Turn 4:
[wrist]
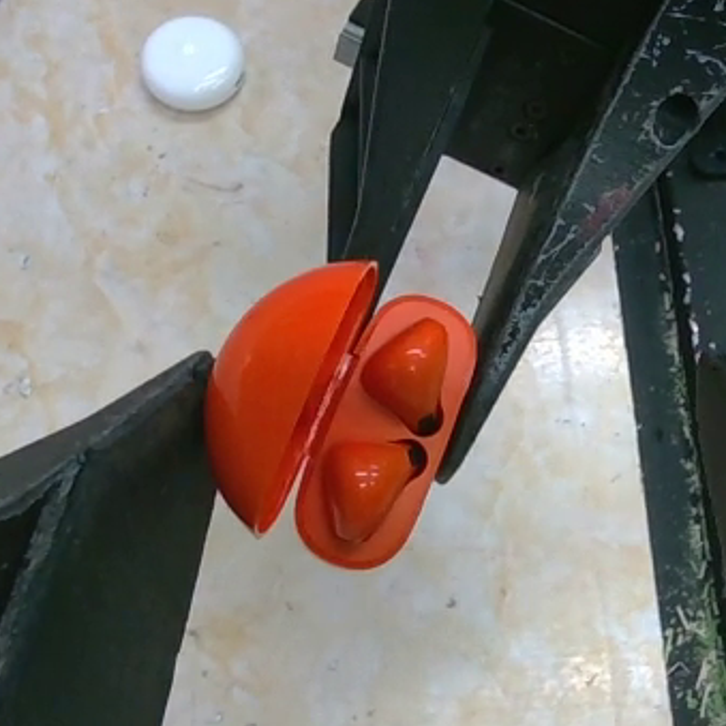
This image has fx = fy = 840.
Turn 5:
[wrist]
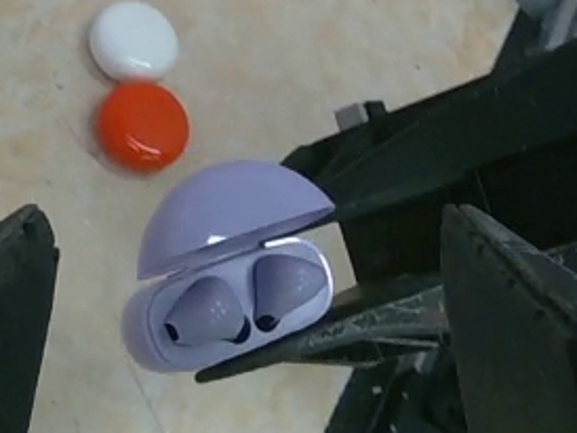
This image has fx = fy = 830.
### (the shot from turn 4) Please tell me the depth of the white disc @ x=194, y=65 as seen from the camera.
15.7 inches

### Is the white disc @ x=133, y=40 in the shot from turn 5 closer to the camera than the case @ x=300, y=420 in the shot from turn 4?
No

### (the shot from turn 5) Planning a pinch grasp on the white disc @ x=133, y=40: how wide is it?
1.9 inches

